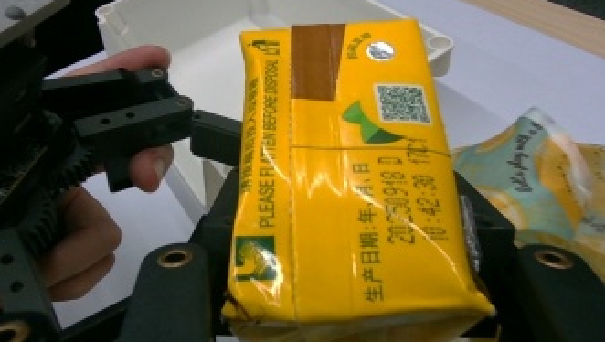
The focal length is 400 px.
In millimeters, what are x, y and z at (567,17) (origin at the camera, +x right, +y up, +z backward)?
(290, 168, -427)

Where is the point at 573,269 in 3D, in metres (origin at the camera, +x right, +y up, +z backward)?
(0.046, -0.017, -0.067)

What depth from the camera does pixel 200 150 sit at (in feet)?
0.610

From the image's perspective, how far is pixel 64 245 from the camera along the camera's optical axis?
17.3 cm

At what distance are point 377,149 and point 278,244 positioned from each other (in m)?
0.025

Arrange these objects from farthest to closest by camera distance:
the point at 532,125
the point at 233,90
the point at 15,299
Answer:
the point at 233,90 → the point at 532,125 → the point at 15,299

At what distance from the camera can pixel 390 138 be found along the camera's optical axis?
0.247 feet

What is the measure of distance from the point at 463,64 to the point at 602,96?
0.118 meters

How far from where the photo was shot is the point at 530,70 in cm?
36.6

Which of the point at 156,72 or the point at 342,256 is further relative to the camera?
the point at 156,72

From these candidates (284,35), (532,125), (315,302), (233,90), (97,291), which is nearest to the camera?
(315,302)

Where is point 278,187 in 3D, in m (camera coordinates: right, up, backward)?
(-0.004, -0.003, -0.072)

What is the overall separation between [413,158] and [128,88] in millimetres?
146

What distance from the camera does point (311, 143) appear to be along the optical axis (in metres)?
0.075

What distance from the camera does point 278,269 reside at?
0.066 metres

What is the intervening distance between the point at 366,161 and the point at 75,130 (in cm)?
13.1

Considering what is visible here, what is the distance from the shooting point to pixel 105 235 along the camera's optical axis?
7.22 inches

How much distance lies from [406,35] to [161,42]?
1.352 feet

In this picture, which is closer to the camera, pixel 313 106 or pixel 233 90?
pixel 313 106

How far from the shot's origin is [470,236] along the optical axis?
73mm

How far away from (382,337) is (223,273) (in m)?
0.032

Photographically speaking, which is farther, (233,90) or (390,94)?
(233,90)

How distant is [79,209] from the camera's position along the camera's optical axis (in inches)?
7.22
